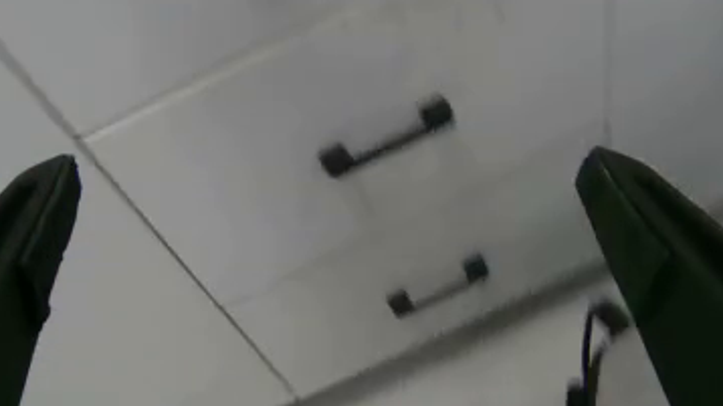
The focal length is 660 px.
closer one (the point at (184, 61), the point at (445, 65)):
The point at (184, 61).
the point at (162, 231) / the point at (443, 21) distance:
24.8 cm.
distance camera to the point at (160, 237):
48.8 cm.
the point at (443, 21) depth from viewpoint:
45.6 cm.
